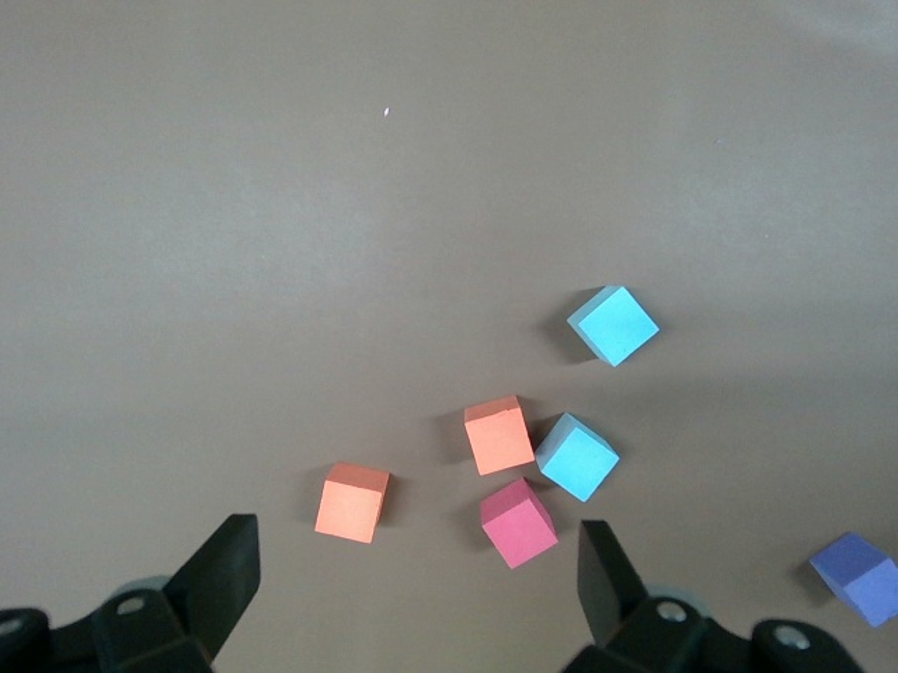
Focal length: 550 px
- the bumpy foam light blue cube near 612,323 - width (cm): 6.4
